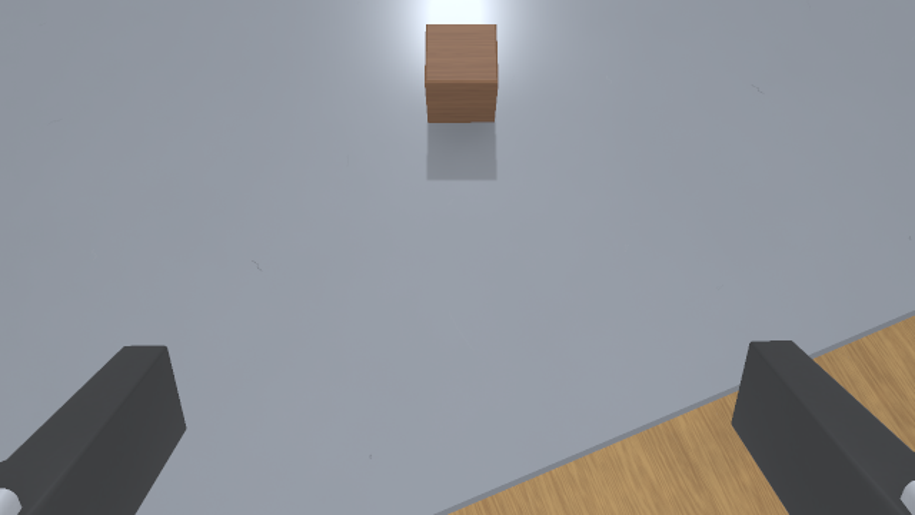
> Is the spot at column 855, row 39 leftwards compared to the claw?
nope
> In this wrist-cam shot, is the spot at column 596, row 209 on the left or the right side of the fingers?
right
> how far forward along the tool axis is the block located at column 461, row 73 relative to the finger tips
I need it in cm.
17.6 centimetres
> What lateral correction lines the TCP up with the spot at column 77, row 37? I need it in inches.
left by 7.4 inches
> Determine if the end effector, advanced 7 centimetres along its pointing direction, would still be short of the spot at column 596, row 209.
yep
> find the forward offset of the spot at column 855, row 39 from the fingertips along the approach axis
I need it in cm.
22.7 centimetres
